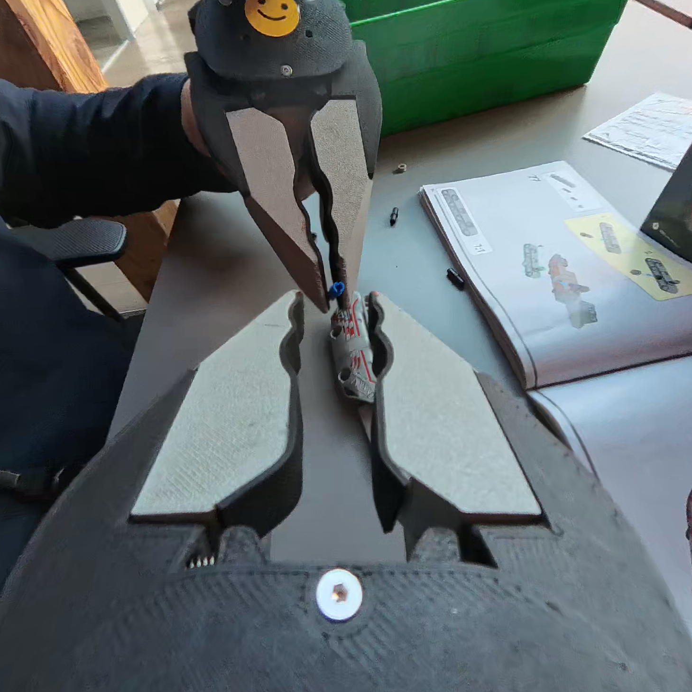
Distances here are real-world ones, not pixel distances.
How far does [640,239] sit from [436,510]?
28.4 cm

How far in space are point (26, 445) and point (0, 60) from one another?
870 millimetres

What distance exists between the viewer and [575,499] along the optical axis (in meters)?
0.068

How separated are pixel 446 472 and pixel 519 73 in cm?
43.6

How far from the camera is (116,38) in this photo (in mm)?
3509

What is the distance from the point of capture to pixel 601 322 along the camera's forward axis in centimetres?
21.4

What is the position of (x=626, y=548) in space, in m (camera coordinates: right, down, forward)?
(0.043, 0.031, 0.061)

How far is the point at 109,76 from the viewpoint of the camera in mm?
2963

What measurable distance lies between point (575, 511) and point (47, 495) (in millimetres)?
290

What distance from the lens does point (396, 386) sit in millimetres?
91

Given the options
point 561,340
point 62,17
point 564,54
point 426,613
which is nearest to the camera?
point 426,613

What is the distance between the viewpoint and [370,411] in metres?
0.212

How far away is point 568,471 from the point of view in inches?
2.87

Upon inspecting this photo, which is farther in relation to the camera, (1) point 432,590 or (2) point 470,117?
(2) point 470,117

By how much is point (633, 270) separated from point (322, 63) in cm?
21.6

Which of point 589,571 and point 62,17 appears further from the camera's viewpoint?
point 62,17

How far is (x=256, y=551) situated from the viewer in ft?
0.192

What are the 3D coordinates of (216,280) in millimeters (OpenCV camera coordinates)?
(-102, -52, 294)

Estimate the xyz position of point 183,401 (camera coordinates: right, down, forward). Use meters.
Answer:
(-0.036, 0.012, 0.085)

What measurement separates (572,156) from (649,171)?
5.7 cm

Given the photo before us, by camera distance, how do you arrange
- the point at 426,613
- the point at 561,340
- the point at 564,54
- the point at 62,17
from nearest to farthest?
1. the point at 426,613
2. the point at 561,340
3. the point at 564,54
4. the point at 62,17

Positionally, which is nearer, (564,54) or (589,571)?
(589,571)

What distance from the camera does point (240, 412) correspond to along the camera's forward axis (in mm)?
83
